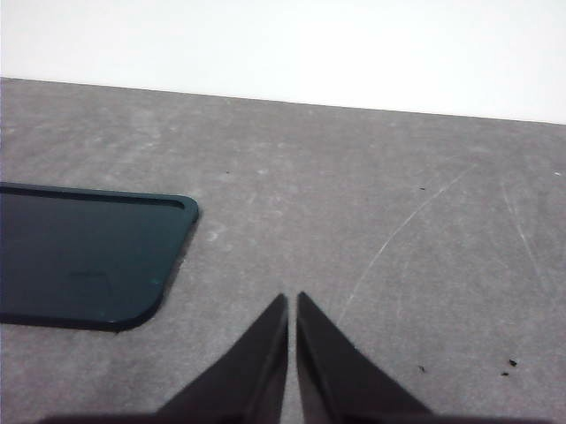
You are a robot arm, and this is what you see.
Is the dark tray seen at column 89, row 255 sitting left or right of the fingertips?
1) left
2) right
1)
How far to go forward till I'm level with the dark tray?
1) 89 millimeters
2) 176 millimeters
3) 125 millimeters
2)
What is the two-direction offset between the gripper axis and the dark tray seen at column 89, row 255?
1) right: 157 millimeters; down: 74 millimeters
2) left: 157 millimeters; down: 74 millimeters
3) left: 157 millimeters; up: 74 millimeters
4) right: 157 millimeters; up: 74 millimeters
2)
